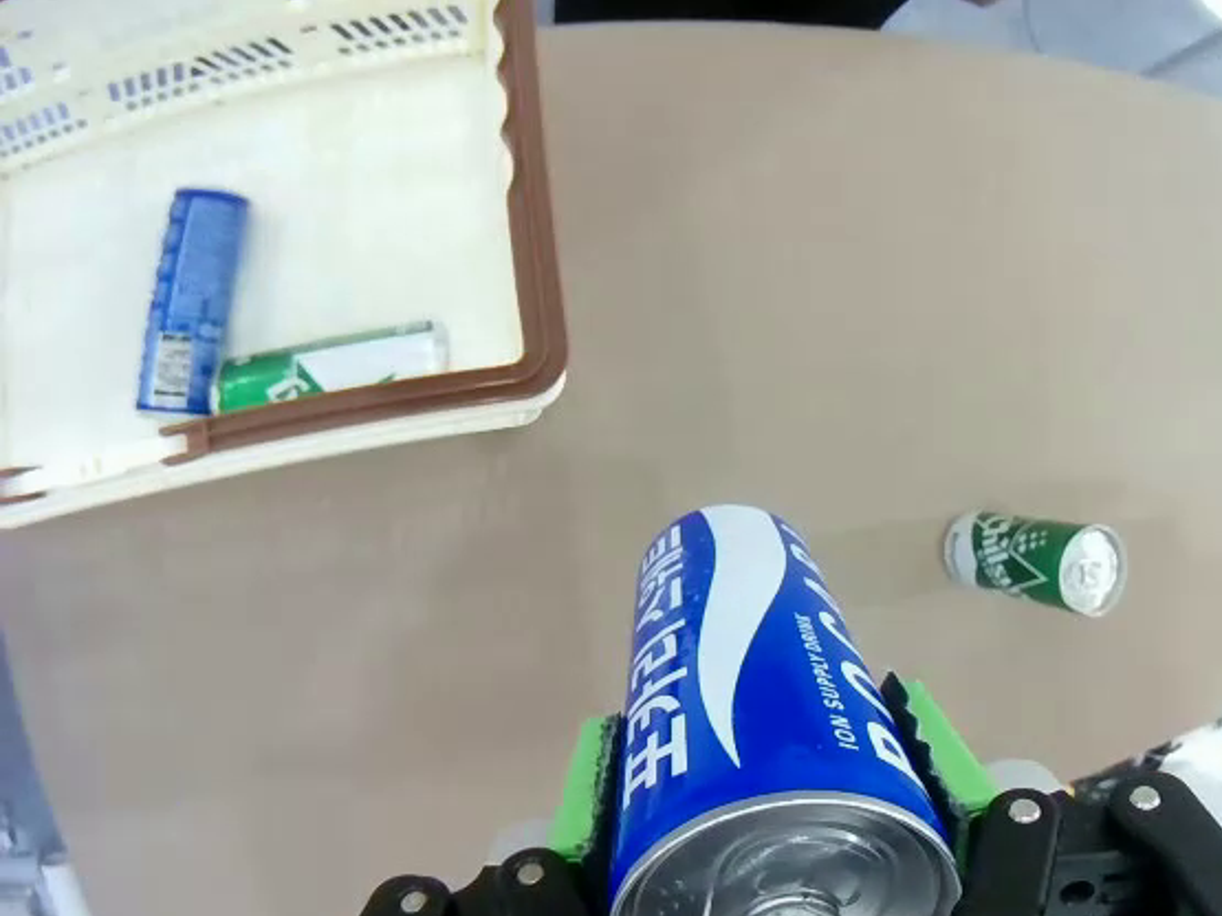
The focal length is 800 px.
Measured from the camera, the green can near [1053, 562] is 42 centimeters away.
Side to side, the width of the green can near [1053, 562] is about 5 centimeters.
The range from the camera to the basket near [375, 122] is 42 centimeters.
